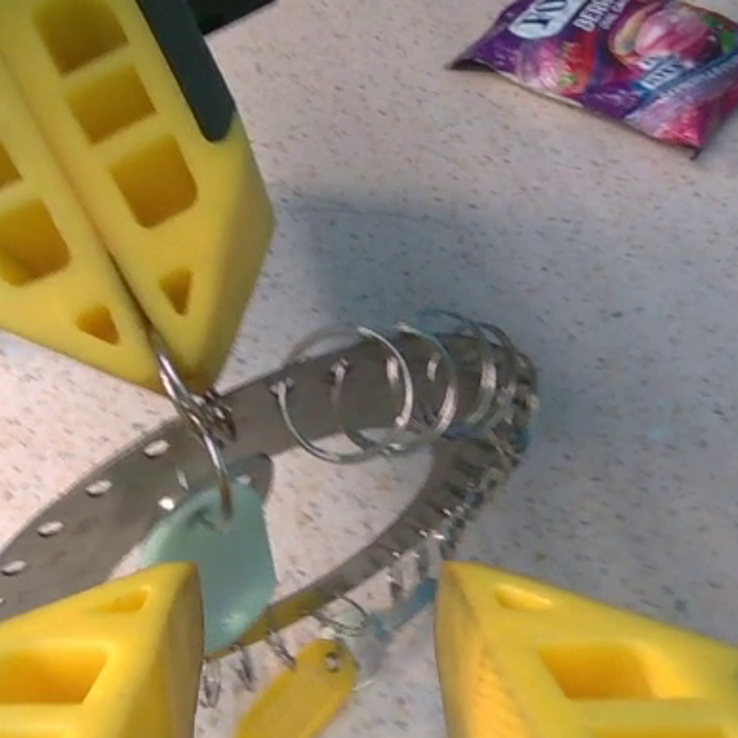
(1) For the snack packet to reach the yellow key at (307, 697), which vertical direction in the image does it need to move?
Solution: down
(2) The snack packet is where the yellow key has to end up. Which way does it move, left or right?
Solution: right
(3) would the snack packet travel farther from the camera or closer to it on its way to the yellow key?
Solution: closer
